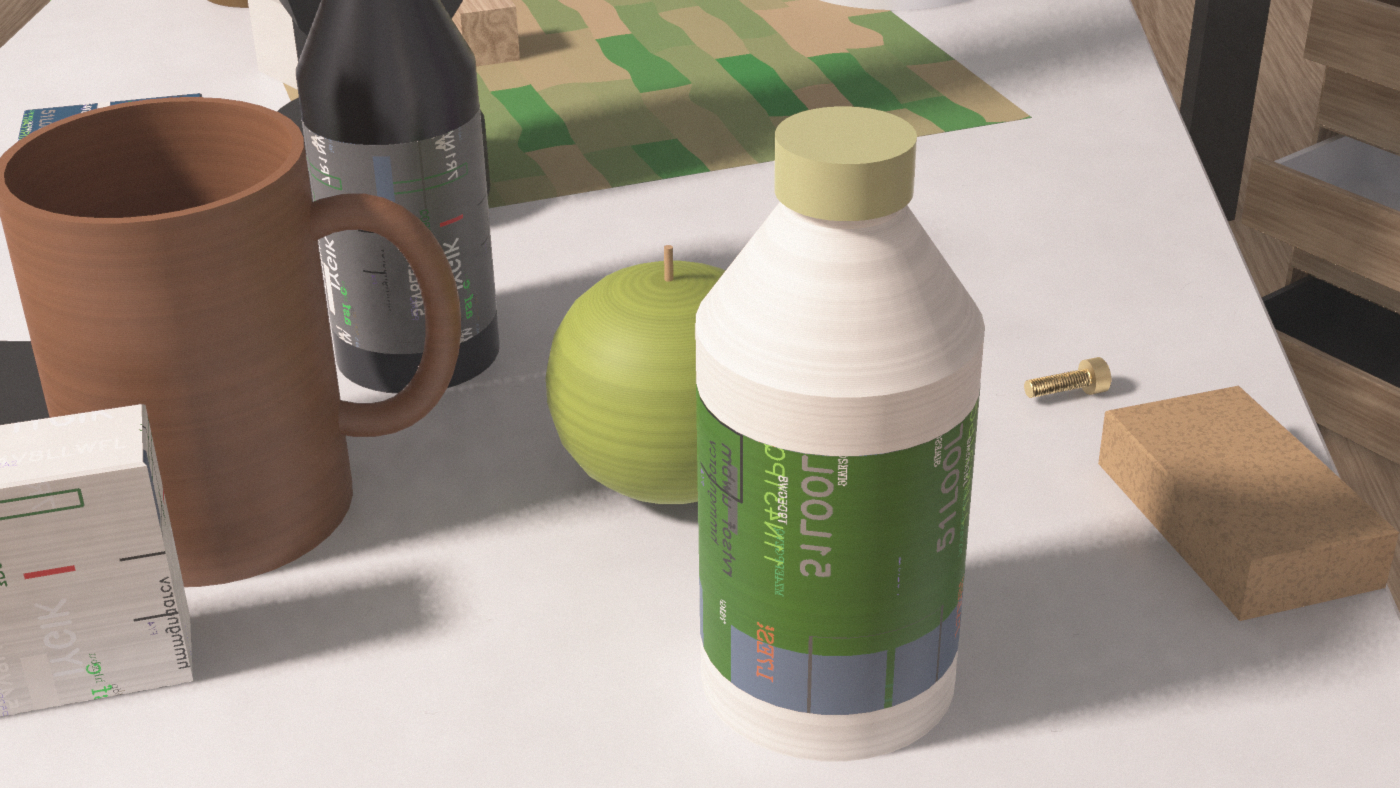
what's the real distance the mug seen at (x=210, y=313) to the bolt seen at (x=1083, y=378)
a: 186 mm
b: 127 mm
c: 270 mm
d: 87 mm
c
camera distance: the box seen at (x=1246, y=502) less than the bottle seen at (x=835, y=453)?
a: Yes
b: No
b
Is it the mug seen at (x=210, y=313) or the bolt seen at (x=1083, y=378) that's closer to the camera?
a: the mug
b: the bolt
a
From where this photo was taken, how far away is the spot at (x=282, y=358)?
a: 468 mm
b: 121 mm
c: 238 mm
a
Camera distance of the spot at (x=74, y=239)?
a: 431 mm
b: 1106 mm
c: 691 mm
a
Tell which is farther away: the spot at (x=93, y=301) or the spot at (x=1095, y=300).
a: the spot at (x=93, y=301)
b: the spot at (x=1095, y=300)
b
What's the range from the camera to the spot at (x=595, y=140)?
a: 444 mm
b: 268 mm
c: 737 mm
c
